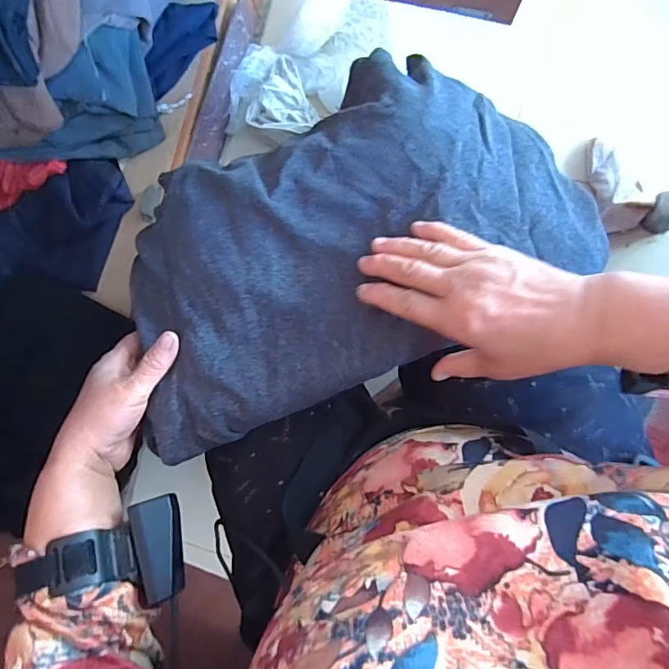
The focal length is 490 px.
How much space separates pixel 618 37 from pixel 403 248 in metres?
0.759

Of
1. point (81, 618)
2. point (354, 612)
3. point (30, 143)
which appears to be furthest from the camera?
point (30, 143)

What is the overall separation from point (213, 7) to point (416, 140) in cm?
50.8

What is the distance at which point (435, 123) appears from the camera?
377 mm

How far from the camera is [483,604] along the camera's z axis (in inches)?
8.94

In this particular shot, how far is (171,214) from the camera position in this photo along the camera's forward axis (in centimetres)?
42.4

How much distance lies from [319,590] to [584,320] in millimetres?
215

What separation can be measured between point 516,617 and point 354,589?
0.077m

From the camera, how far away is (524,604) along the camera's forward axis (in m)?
0.221

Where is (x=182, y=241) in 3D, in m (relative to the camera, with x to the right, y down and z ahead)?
(-0.130, -0.080, 0.421)

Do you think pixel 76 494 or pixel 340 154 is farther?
pixel 340 154

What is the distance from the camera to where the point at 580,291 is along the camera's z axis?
0.297m

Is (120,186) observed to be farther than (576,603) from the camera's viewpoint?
Yes

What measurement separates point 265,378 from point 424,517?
154 mm

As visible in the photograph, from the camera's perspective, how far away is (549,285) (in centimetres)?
30.7

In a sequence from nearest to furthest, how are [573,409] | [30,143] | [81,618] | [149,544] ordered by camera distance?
1. [81,618]
2. [149,544]
3. [573,409]
4. [30,143]

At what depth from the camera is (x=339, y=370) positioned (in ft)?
1.235

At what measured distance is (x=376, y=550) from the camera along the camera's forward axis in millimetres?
268

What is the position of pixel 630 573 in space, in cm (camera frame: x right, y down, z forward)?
(12.5, 10.1, 20.8)

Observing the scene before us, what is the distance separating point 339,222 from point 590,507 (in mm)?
260

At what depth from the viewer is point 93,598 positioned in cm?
31.7

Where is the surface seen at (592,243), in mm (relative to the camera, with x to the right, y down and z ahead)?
(208, -73, 396)

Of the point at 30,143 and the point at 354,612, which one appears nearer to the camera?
the point at 354,612
